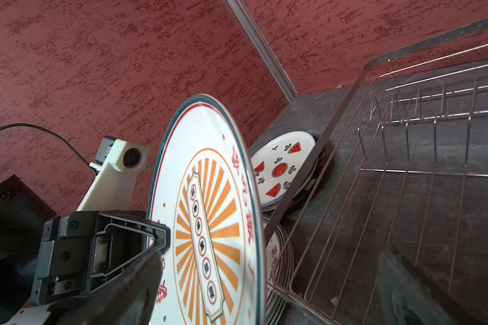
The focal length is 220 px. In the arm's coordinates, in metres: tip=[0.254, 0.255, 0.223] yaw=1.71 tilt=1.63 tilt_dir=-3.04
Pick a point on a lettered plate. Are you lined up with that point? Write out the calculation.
Lettered plate: at (205, 199)
Spot straight below the gripper: (264, 261)
Gap right in the image ≈ -0.041 m
Gap up in the image ≈ 0.056 m
Image right, in the arm's axes = (cos(yaw), sin(yaw)) = (cos(1.71), sin(1.71)) = (-0.139, 0.990)
Image up, in the arm's axes = (-sin(yaw), cos(yaw)) = (-0.990, -0.139)
Move = gap right × image right + gap up × image up = -0.041 × (-0.139, 0.990) + 0.056 × (-0.990, -0.139) = (-0.050, -0.048) m
Goal = tip + move = (0.254, 0.255) + (-0.050, -0.048) = (0.204, 0.207) m
Distance to move = √((-0.050)² + (-0.048)²) = 0.069 m
Lined up (within 0.02 m)? 0.069 ≥ 0.02, so no
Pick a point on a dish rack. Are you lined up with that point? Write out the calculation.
Dish rack: at (459, 182)
Spot straight below the gripper: (264, 261)
Gap right in the image ≈ 0.159 m
Gap up in the image ≈ 0.166 m
Image right, in the arm's axes = (cos(yaw), sin(yaw)) = (cos(1.71), sin(1.71)) = (-0.139, 0.990)
Image up, in the arm's axes = (-sin(yaw), cos(yaw)) = (-0.990, -0.139)
Move = gap right × image right + gap up × image up = 0.159 × (-0.139, 0.990) + 0.166 × (-0.990, -0.139) = (-0.186, 0.134) m
Goal = tip + move = (0.254, 0.255) + (-0.186, 0.134) = (0.068, 0.389) m
Distance to move = √((-0.186)² + 0.134²) = 0.229 m
Lined up (within 0.02 m)? 0.229 ≥ 0.02, so no
